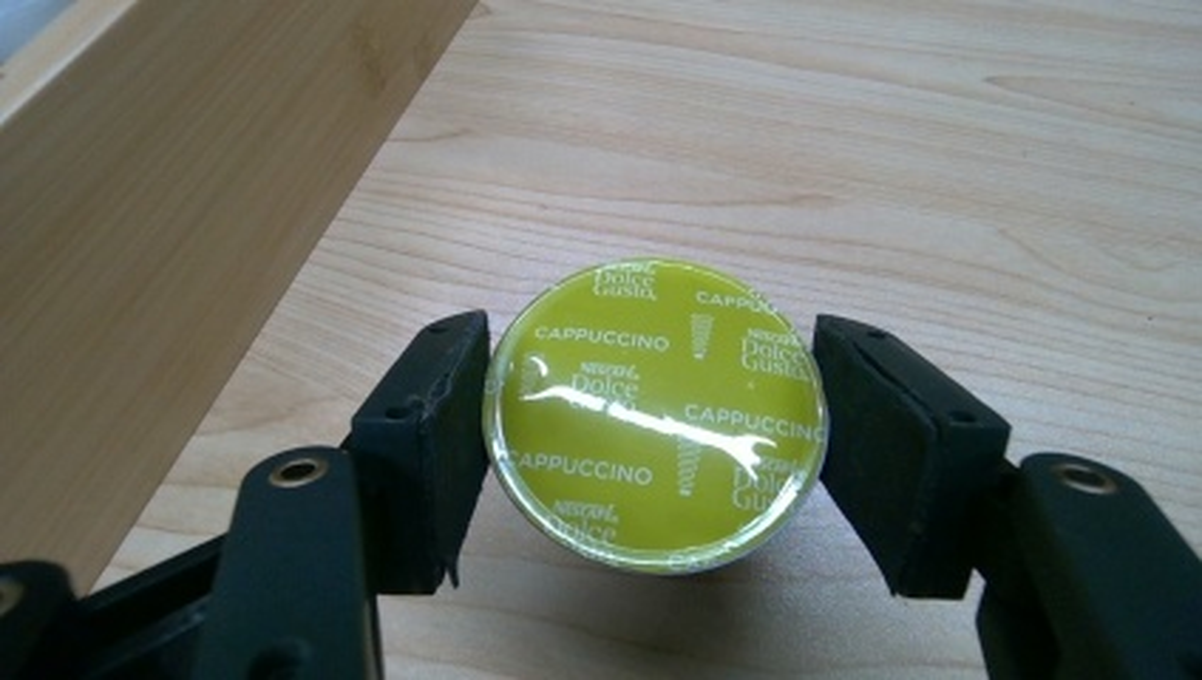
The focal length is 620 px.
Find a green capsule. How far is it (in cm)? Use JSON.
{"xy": [653, 415], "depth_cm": 8.1}
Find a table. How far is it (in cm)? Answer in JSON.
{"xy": [919, 171], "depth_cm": 17.7}
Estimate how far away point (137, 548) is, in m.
0.14
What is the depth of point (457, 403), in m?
0.08
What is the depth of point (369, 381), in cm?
15.7
